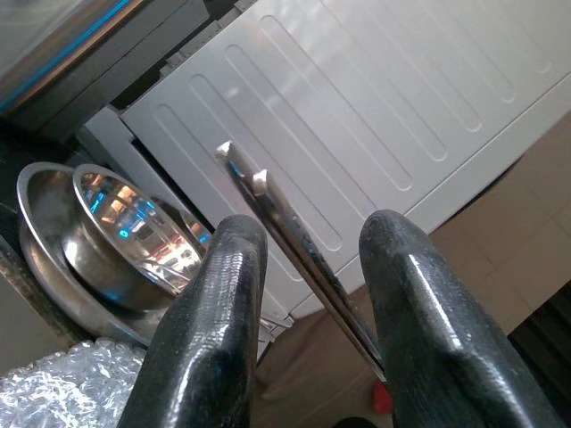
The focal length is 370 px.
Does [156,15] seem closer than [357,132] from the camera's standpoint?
Yes

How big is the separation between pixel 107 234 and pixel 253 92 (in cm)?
42.7

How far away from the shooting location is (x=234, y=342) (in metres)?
0.058

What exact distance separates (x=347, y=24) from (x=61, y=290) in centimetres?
56.6

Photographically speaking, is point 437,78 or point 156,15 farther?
point 437,78

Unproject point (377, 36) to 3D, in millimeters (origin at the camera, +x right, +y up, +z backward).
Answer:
(143, 285, -596)

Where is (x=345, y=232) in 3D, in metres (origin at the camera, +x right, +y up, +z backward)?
(0.095, -0.039, -0.630)

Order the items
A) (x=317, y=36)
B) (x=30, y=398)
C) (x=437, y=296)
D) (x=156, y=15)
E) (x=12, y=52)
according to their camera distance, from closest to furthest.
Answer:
(x=437, y=296) < (x=30, y=398) < (x=12, y=52) < (x=156, y=15) < (x=317, y=36)

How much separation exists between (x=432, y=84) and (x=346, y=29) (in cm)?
16.9

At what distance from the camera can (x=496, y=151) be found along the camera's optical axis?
0.623m

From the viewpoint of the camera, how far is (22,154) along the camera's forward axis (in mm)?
319

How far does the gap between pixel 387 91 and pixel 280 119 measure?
0.603 feet

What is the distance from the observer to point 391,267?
2.97 inches

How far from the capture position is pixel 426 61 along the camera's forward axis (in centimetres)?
60.4

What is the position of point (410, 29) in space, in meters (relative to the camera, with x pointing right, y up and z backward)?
(0.198, 0.297, -0.599)

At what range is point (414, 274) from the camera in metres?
0.068

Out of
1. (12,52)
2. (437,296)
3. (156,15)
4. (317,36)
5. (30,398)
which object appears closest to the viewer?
(437,296)

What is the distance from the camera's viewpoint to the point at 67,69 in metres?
0.329

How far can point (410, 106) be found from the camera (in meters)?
0.606

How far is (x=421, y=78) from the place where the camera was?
60.4 cm

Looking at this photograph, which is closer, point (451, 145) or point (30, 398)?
point (30, 398)

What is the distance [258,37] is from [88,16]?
32.0cm

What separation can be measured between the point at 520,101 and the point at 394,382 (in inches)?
27.53
